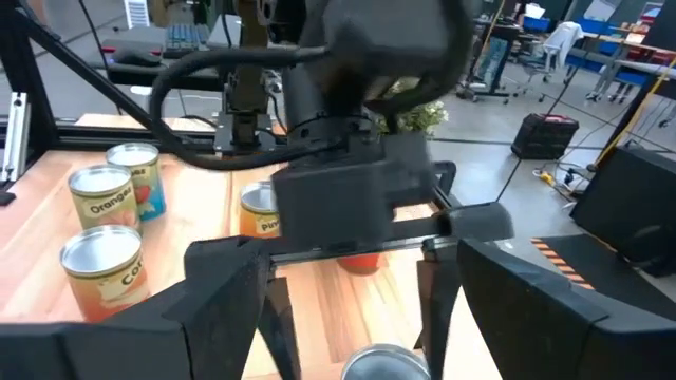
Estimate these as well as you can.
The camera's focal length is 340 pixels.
Say whether the silver lid seen at column 104, row 247 is less than 20 cm from the pincer tips. Answer: No
How far is the yellow-green can seen at column 99, row 184 beyond where the jaws currently end, along the gripper axis? Use centimetres. A rough figure will do. Answer: 29
How much lateral travel brings the tool tip in line with the yellow-green can seen at column 99, row 184? Use centimetres. A rough figure will do. Answer: left by 30
